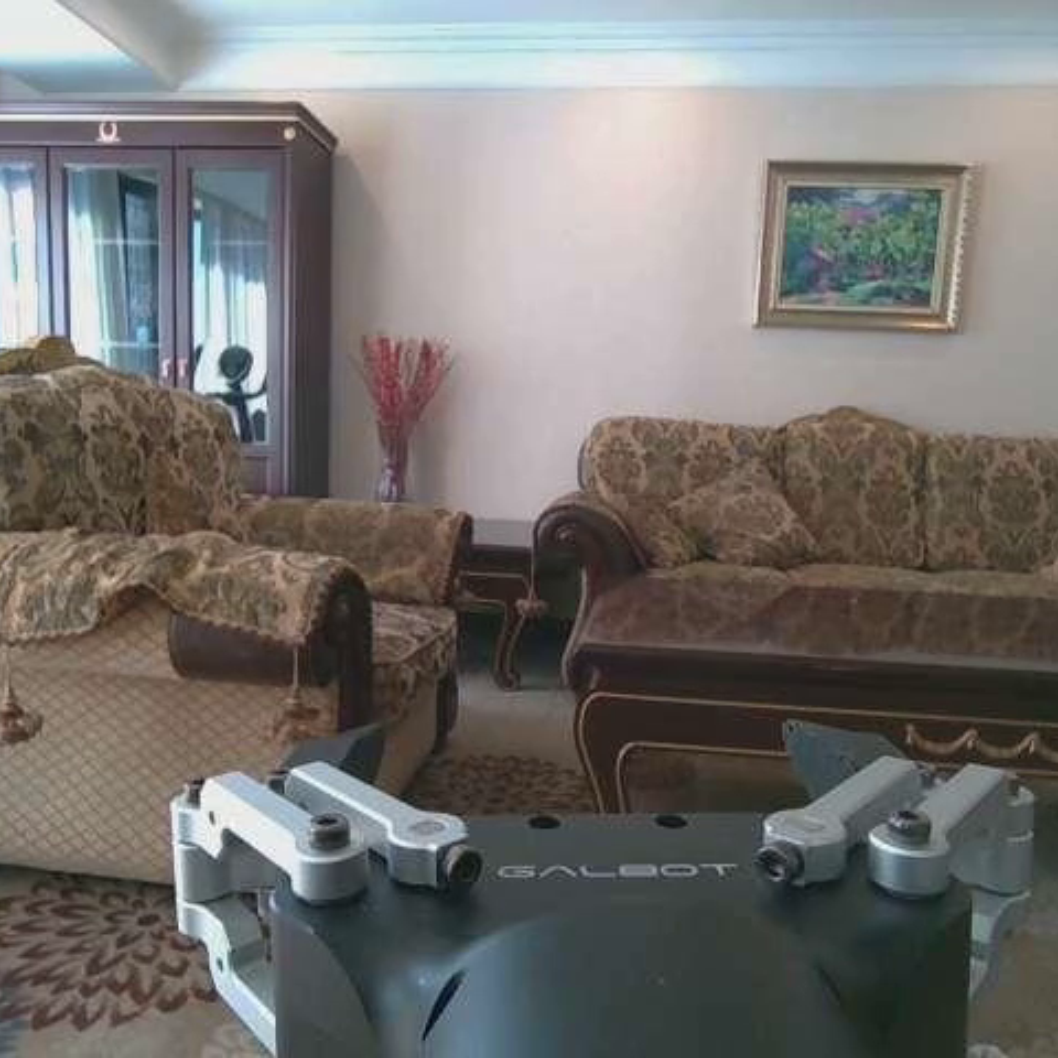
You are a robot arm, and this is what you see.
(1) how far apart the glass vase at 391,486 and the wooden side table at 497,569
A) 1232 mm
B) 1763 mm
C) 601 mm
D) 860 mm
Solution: D
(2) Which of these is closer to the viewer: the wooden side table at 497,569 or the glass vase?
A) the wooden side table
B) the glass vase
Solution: A
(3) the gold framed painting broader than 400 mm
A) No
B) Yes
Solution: B
